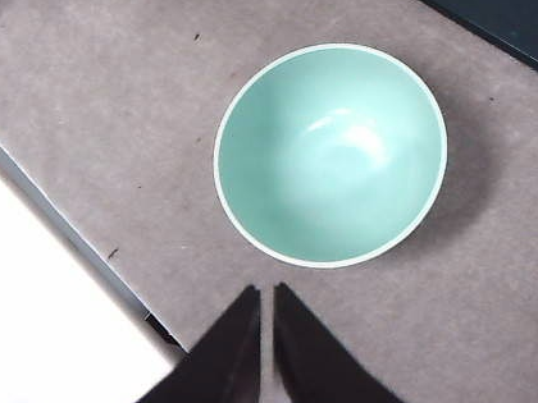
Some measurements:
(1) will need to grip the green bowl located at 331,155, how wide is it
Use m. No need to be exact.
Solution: About 0.12 m
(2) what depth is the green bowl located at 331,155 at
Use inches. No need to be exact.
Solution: About 14 in
